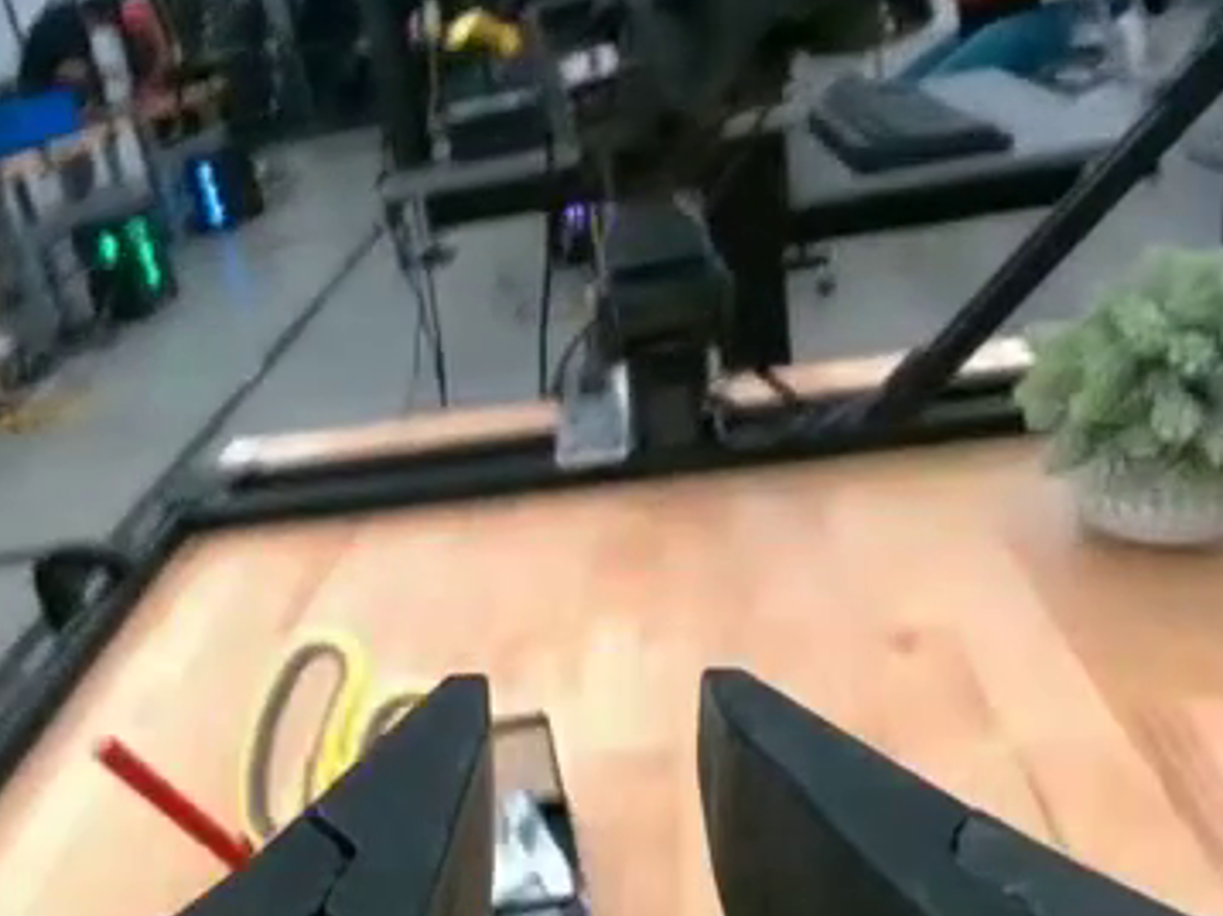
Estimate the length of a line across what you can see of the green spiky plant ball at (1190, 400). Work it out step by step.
Physical span ≈ 11.3 cm
Endpoints: (1182, 483), (1207, 252)
Span in pixels = √((1207 − 1182)² + (483 − 252)²) = 232 px
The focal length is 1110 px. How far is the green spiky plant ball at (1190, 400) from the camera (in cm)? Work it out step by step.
Distance from the camera = focal length × physical span / span in pixels = 1110 × 11.3 / 232 = 54.1 cm
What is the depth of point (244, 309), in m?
4.650
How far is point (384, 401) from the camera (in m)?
3.366
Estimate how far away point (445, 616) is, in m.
0.647
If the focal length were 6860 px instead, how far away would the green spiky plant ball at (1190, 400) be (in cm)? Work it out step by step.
Distance from the camera = focal length × physical span / span in pixels = 6860 × 11.3 / 232 = 334.1 cm
